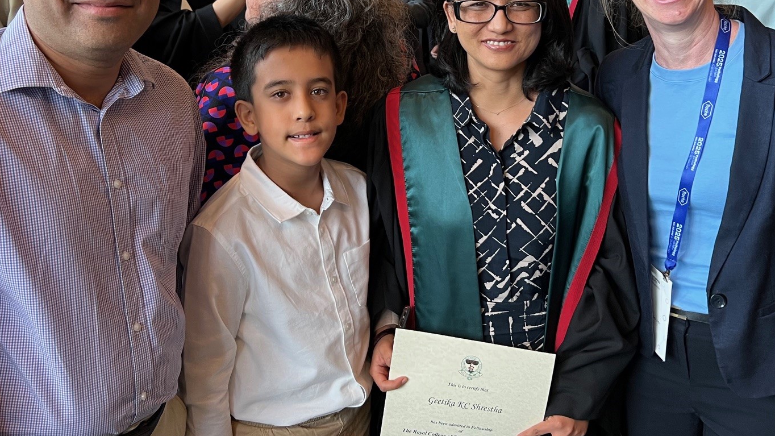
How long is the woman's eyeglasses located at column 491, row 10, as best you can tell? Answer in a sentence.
The actual length of the woman's eyeglasses located at column 491, row 10 is close to 0.4 feet.
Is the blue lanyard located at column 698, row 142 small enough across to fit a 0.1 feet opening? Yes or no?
yes
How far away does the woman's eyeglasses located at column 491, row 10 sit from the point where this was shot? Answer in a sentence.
Seen from the camera, the woman's eyeglasses located at column 491, row 10 lies at a depth of 4.5 feet.
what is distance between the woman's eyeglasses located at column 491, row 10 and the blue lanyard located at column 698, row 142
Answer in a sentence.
The actual distance between the woman's eyeglasses located at column 491, row 10 and the blue lanyard located at column 698, row 142 is close to 1.1 feet.
